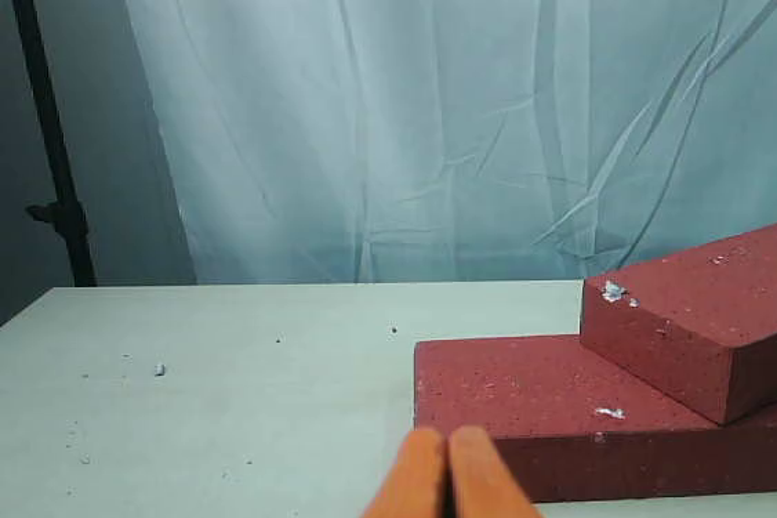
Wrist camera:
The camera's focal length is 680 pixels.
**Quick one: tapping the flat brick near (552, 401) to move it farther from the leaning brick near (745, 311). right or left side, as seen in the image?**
right

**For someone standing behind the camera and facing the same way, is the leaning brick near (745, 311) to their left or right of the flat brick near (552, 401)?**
right

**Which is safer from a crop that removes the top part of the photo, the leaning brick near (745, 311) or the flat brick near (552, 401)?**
the flat brick

